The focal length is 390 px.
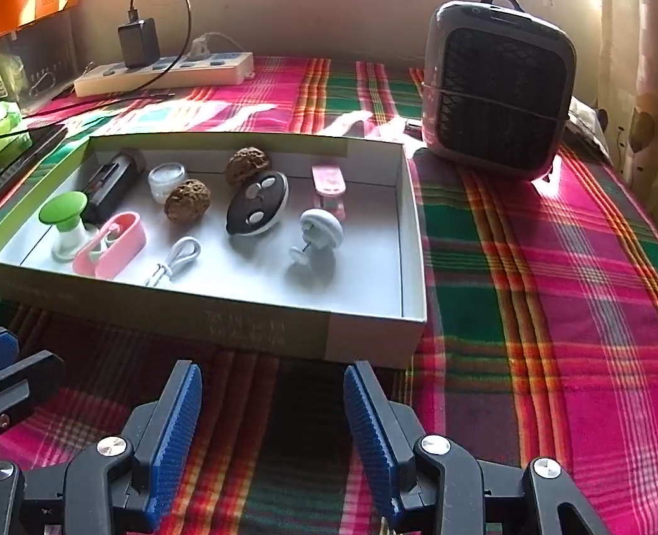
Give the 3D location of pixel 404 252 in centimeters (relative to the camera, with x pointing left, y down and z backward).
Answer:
(-4.2, -0.8, -21.0)

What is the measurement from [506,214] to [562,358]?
0.391ft

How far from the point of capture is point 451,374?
169 mm

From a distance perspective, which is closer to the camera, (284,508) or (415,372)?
(284,508)

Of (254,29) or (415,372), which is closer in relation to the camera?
(415,372)

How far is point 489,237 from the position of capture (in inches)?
9.47

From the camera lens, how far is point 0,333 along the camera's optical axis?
4.51 inches

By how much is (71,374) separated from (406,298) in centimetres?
16.6

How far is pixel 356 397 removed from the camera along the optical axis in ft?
0.345

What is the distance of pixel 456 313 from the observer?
0.637 feet

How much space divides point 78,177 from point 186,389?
0.234m

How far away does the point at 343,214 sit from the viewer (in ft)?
0.754

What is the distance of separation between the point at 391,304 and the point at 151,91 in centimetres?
41.3

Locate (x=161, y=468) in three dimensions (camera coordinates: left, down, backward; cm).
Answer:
(3.4, 4.3, -6.9)

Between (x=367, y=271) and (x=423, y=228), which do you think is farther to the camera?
(x=423, y=228)

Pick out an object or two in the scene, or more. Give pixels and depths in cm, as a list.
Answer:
- shallow cardboard box [367, 336]: 15.1 cm
- grey fan heater [497, 99]: 24.7 cm
- pink clip [327, 184]: 22.4 cm

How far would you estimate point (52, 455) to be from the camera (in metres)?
0.122

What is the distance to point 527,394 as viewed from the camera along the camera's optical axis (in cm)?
16.2
